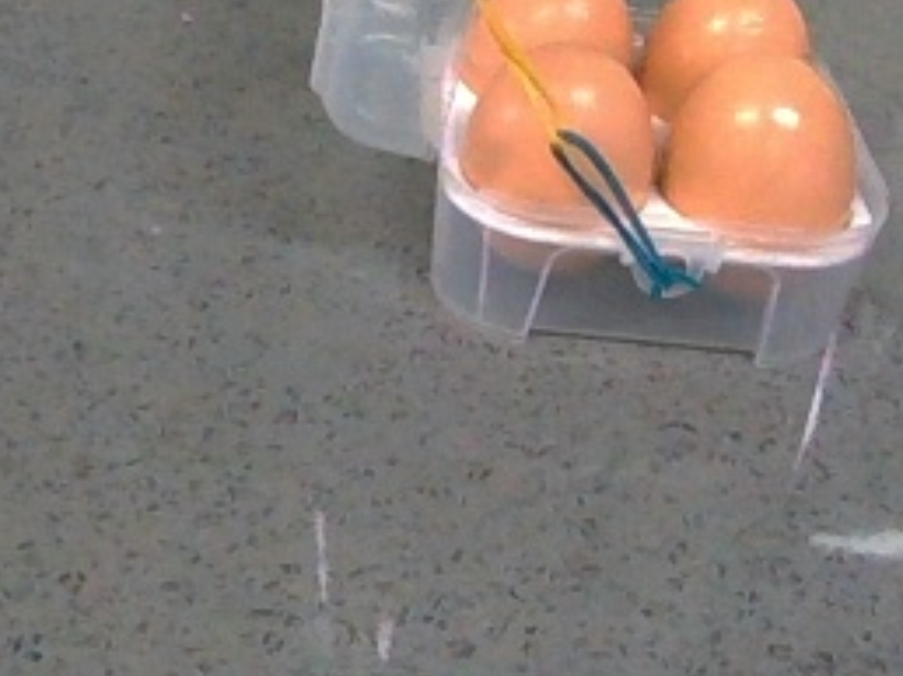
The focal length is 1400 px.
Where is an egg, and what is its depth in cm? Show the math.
Position in the image: (761, 159)
Edge pixels: (671, 137), (853, 147)
Apparent size = √((853 - 671)² + (147 - 137)²) = 182 px
Actual size ≈ 3.8 cm
Distance = focal length × actual size / apparent size = 1400 × 3.8 / 182 = 29.2 cm
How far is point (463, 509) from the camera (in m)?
0.272
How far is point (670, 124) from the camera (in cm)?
33.0
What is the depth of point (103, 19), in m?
0.443
